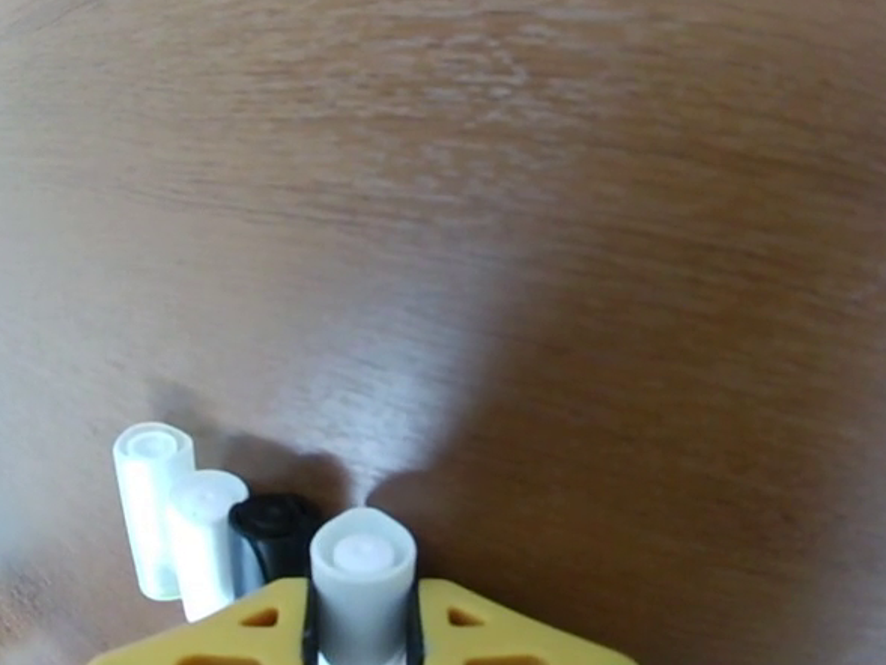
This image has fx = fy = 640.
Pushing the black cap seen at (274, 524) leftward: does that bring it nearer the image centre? No.
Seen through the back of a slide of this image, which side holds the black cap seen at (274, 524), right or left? Right.
